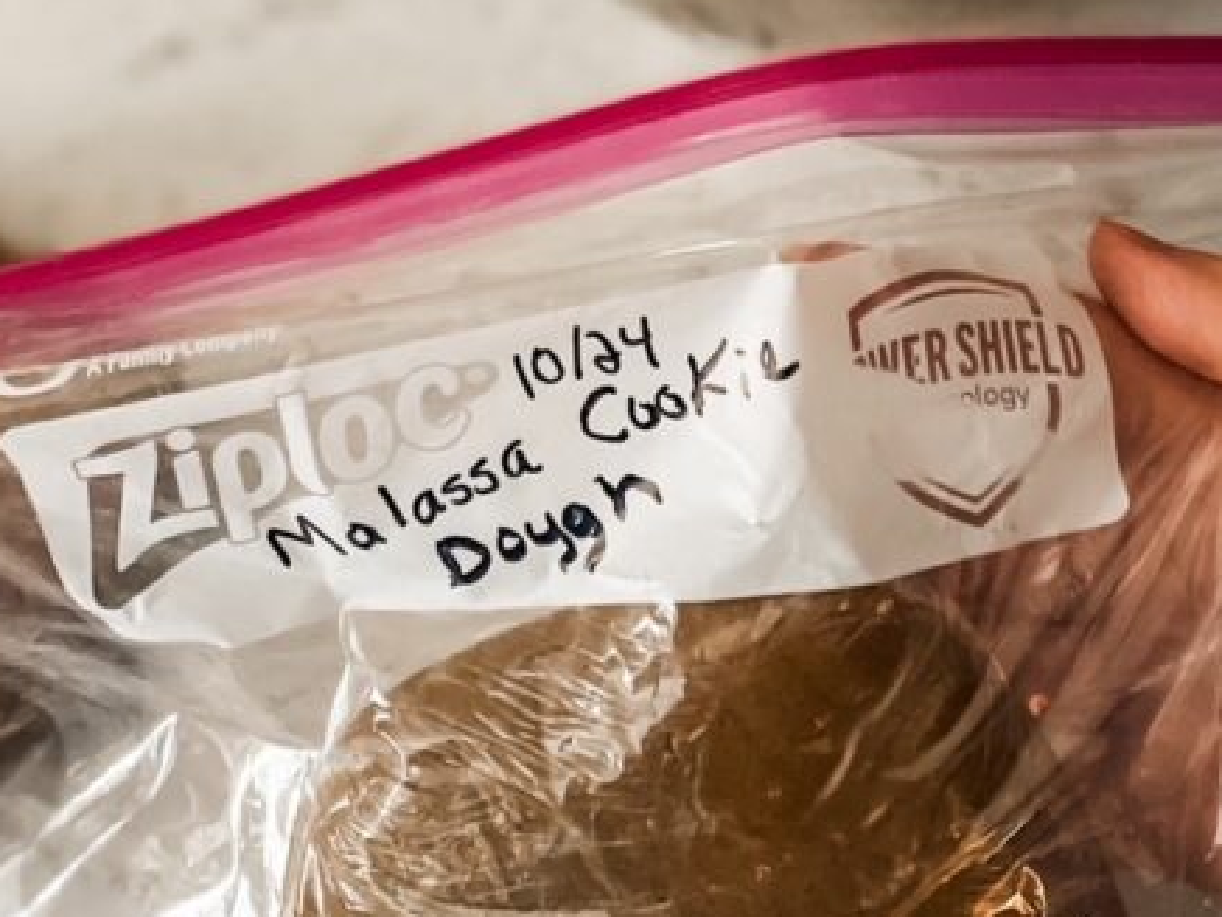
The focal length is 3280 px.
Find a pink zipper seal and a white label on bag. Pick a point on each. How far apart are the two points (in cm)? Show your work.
Pink zipper seal: pixel (595, 164), depth ≈ 50.4 cm
White label on bag: pixel (598, 458), depth ≈ 49.2 cm
Gap in the image plane ≈ 4.4 cm
Depth gap = 50.4 - 49.2 = 1.2 cm
Straight-line distance = √(gap in the image plane² + depth gap²) = √(4.4² + 1.2²) = 4.6 cm
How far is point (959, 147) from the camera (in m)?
0.512
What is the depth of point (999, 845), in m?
0.506
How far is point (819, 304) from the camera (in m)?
0.490
